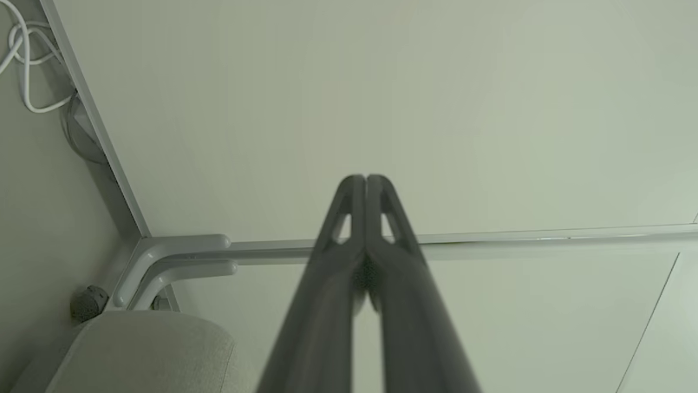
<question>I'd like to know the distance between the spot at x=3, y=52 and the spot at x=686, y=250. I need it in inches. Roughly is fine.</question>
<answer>Just about 52 inches.</answer>
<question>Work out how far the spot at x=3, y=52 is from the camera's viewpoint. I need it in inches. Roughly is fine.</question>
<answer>It's roughly 25 inches from the lens.</answer>
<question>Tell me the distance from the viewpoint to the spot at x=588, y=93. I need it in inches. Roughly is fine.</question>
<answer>27 inches from the camera.</answer>
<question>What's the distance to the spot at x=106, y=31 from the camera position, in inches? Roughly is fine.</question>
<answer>26 inches or so.</answer>
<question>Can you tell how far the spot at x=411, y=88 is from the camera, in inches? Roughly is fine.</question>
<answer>28 inches.</answer>
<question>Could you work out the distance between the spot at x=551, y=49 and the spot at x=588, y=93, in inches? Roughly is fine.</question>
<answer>It's about 4 inches.</answer>
